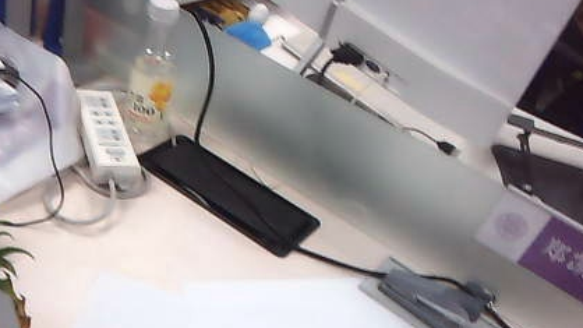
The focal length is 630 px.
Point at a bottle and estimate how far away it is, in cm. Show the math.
Pixel: (151, 88)
Opposite edges: (131, 73), (174, 77)
Size in pixels = sqrt((174 - 131)**2 + (77 - 73)**2) = 43 px
Actual size ~ 6.0 cm
Depth = focal length * actual size / size in pixels = 630 * 6.0 / 43 = 87.9 cm
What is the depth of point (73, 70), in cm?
103.6
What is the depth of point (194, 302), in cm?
73.1
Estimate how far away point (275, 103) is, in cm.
90.8
